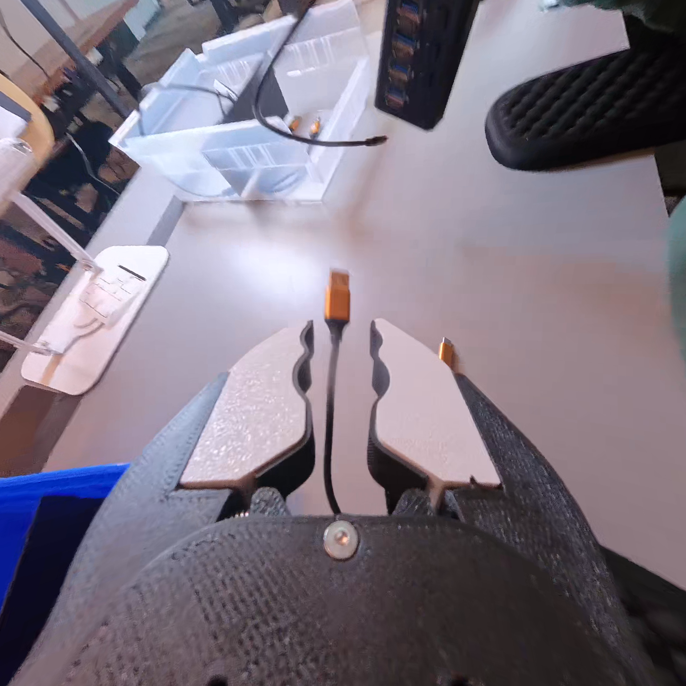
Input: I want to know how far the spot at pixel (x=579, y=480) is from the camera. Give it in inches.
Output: Approximately 7.0 inches
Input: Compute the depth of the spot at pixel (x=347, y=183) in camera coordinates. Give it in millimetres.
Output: Approximately 363 millimetres
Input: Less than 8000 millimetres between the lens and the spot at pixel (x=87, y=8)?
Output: Yes
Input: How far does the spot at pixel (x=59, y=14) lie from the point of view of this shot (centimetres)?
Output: Approximately 342.4 centimetres
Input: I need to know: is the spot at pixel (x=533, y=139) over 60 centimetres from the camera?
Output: No
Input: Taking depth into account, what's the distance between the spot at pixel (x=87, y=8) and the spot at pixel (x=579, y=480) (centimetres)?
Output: Approximately 649.1 centimetres
